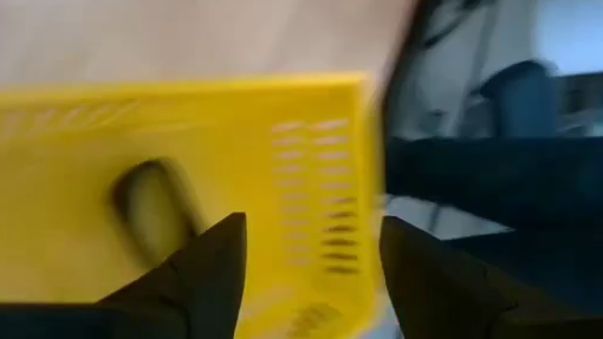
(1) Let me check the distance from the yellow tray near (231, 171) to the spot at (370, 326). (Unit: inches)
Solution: 3.8
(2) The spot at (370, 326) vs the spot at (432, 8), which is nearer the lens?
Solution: spot at (370, 326)
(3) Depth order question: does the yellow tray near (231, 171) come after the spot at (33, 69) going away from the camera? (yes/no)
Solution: Yes.
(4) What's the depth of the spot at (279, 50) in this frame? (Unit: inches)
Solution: 7.7
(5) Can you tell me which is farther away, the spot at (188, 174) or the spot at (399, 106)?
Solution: spot at (399, 106)
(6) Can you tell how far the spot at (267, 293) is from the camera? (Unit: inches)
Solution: 7.6
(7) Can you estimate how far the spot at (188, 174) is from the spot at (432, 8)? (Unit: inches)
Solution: 8.8
